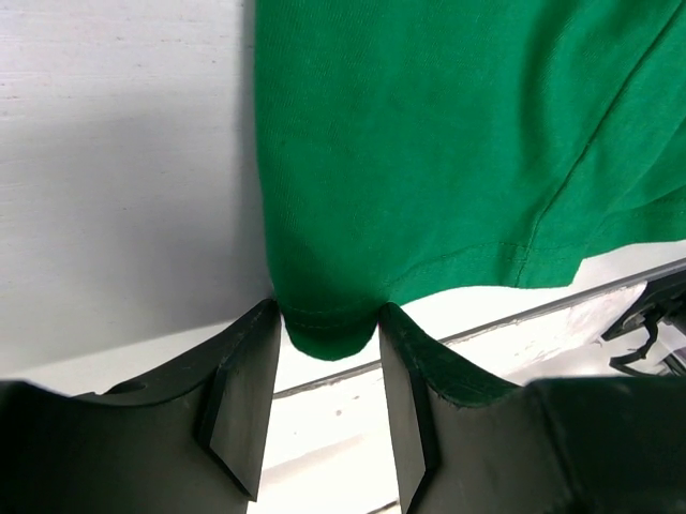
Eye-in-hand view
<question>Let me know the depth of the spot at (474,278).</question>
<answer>171 mm</answer>
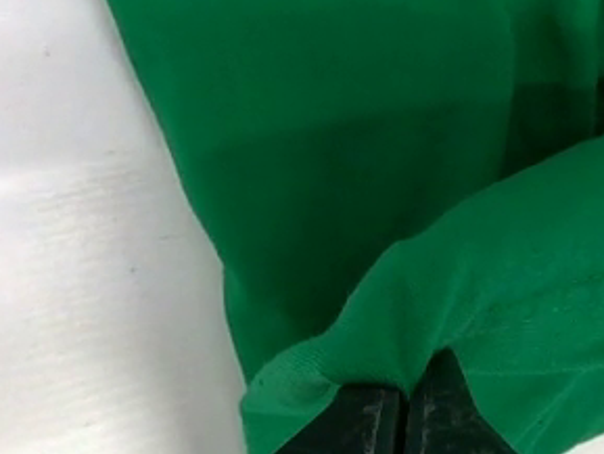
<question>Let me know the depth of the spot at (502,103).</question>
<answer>205 mm</answer>
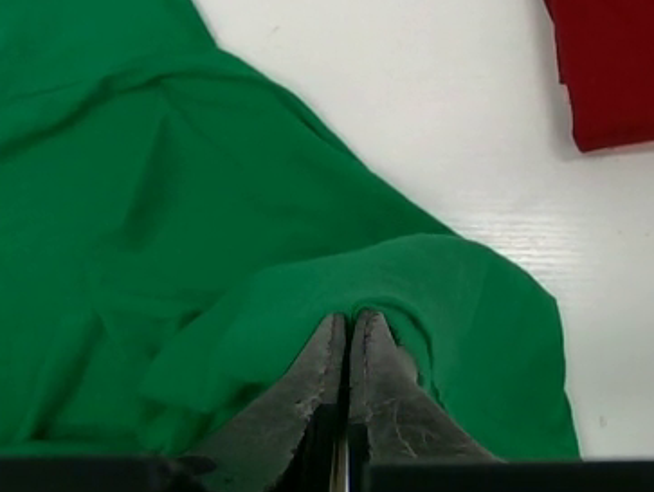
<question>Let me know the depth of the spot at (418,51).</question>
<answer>482 mm</answer>
